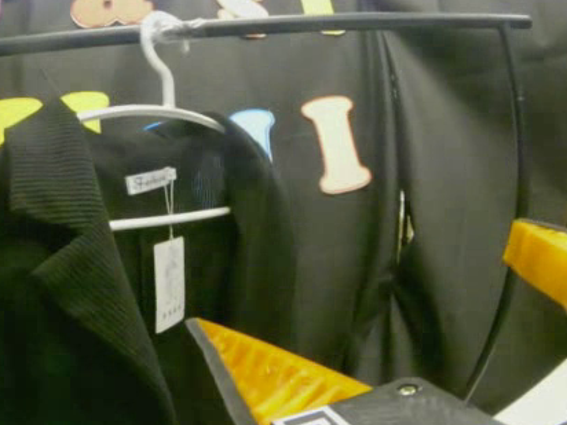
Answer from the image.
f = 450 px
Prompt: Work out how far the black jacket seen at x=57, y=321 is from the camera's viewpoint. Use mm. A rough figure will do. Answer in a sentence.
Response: The distance between the lens and the black jacket seen at x=57, y=321 is 233 millimetres.

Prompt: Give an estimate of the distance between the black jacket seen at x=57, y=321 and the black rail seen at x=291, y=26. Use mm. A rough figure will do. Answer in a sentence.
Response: The segment joining the black jacket seen at x=57, y=321 and the black rail seen at x=291, y=26 has a length of 366 millimetres.

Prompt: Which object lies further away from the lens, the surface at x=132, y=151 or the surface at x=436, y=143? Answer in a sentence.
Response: In this photo, of the surface at x=132, y=151 and the surface at x=436, y=143, the more distant one is the surface at x=436, y=143.

